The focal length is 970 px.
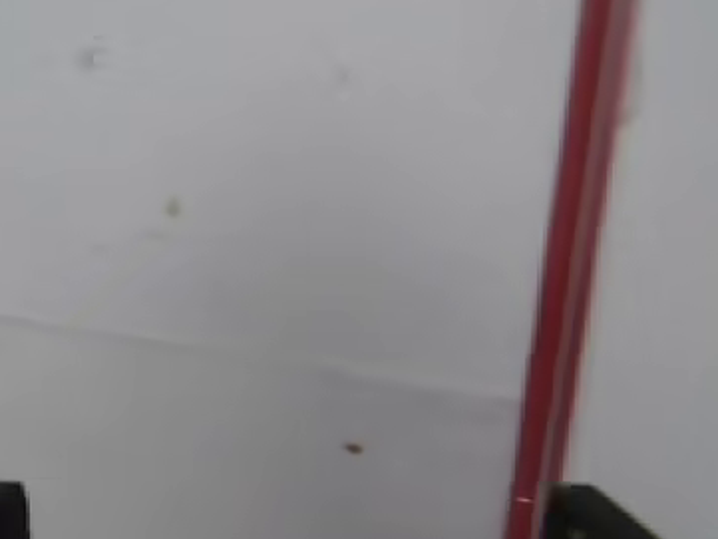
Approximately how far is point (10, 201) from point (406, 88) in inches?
3.40

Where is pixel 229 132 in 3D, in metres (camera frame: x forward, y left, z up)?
(0.201, 0.027, 0.029)

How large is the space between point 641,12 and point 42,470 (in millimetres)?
158

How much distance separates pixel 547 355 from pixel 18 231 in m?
0.116

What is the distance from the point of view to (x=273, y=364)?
0.209 metres

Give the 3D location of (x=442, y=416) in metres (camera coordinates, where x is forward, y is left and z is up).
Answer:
(0.211, -0.018, -0.032)

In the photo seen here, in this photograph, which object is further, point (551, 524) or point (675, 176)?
point (675, 176)

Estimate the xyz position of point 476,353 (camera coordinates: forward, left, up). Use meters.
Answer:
(0.210, -0.025, -0.018)

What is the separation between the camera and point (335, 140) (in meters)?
0.202

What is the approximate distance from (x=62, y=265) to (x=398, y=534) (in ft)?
0.308

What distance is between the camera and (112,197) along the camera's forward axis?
0.664ft

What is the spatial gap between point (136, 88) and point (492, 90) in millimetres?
73

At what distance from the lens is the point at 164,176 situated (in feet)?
0.663

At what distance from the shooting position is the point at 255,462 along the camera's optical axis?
0.694 feet

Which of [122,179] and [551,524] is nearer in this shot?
[551,524]

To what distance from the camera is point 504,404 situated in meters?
0.211

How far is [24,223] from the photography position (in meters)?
0.202

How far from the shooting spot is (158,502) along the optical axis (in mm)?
212

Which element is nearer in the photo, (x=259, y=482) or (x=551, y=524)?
(x=551, y=524)

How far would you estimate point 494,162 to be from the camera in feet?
0.670

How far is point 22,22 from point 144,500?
0.105 meters
